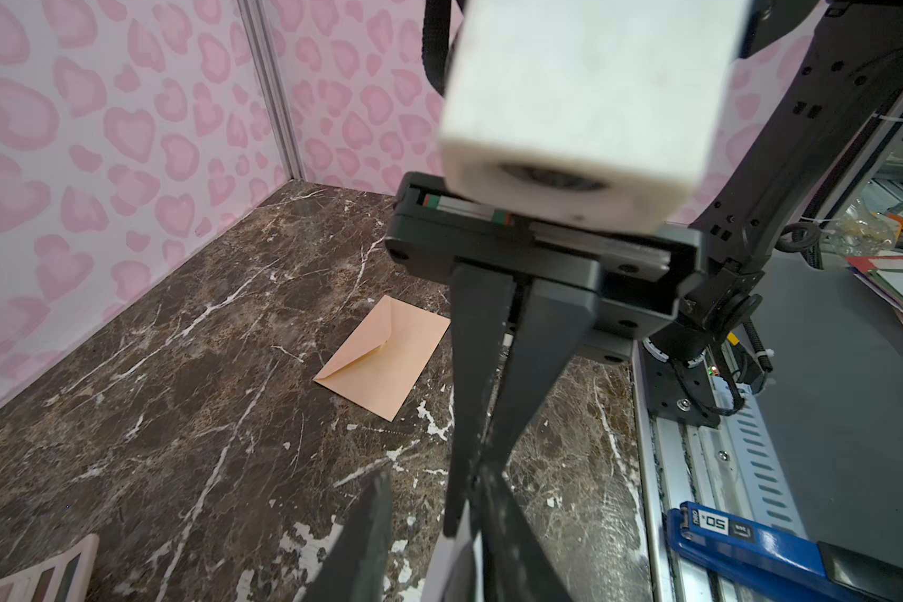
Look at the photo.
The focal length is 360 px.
What depth does the camera see the envelope at?
A. 25.4 cm B. 81.8 cm C. 45.6 cm
C
Need the left-right offset of the envelope wrt the fingertips.
A. 5.8 cm right B. 5.8 cm left
B
